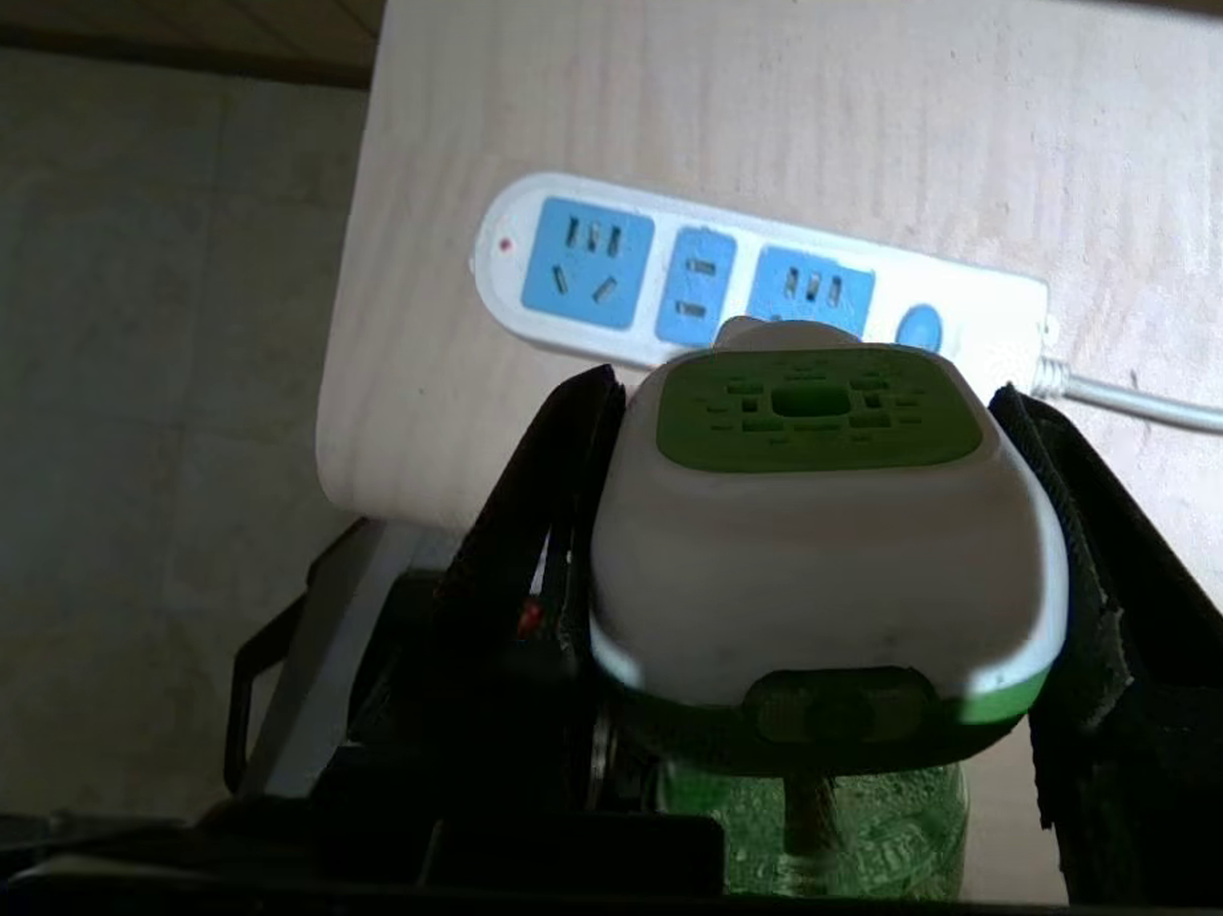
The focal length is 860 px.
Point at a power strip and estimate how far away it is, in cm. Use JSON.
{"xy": [615, 270], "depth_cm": 26.1}
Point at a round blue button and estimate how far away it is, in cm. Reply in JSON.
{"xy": [922, 323], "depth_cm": 25.3}
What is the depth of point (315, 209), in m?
1.119
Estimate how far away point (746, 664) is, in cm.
7.8
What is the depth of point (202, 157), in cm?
113.4
